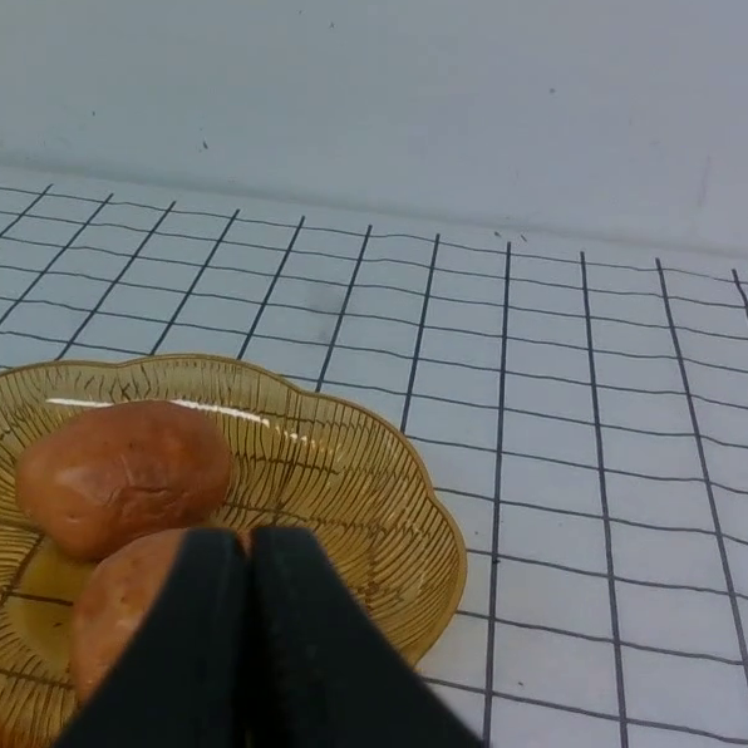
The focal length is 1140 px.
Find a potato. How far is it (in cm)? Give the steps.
Pixel: (122, 476)
Edges: (22, 511), (223, 436)
Size in the image = √((223 - 22)² + (511 - 436)²) = 215 px
Physical size ≈ 9.2 cm
Distance = focal length · physical size / size in the image = 1140 · 9.2 / 215 = 48.8 cm
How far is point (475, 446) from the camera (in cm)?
57.8
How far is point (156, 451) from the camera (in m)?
0.471
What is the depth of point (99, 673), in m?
0.384
